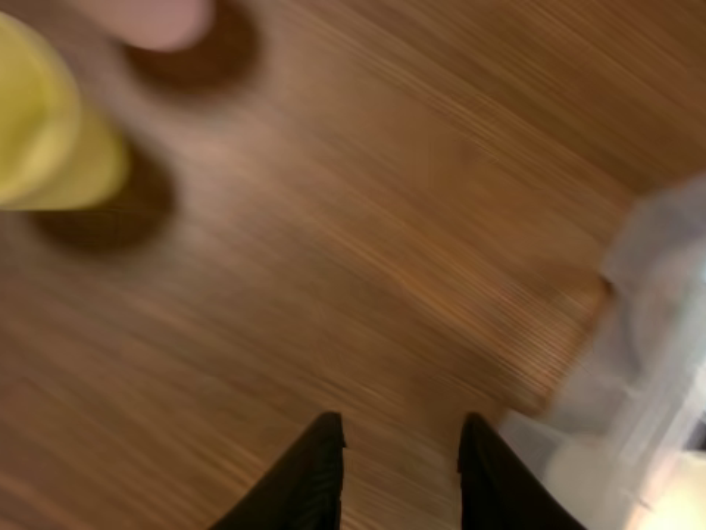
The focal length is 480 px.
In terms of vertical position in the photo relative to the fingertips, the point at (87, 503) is further down.
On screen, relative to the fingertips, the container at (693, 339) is higher.
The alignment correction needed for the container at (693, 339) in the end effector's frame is 11 centimeters right and 3 centimeters down.
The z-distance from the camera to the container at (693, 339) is 18 centimeters.
